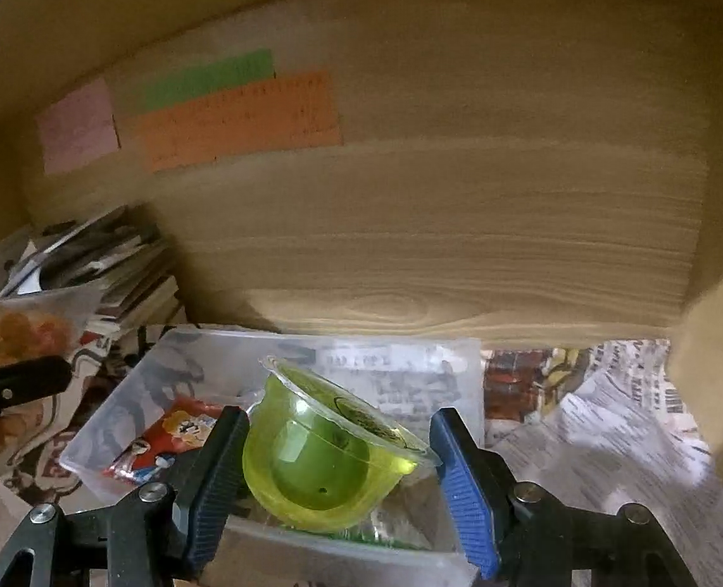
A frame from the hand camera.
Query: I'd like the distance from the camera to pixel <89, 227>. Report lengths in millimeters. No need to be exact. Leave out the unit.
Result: 306
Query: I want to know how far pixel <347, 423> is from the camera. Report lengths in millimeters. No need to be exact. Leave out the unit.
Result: 98
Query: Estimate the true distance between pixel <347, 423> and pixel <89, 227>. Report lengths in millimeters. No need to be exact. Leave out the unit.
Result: 345
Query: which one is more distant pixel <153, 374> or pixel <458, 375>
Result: pixel <458, 375>
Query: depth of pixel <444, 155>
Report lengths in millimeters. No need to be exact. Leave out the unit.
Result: 282
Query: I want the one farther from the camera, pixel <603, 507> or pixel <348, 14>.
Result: pixel <348, 14>
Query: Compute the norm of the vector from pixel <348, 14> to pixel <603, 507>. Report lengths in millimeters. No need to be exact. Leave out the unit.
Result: 392
